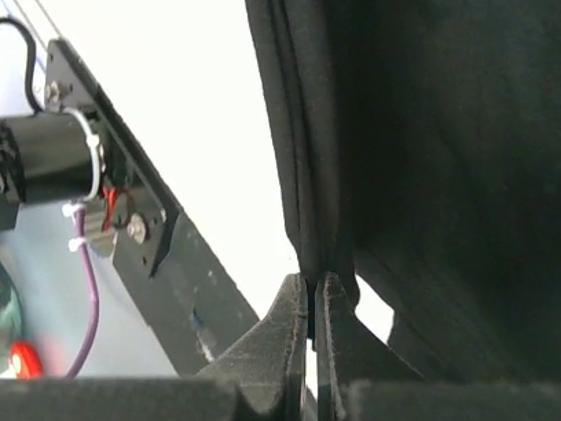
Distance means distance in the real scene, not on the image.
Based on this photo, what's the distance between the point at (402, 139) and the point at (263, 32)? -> It's about 5.8 centimetres.
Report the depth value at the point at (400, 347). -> The camera is 20.5 centimetres from the point at (400, 347).
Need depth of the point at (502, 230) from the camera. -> That's 16.0 centimetres.
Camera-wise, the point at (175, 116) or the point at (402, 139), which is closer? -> I'd say the point at (402, 139).
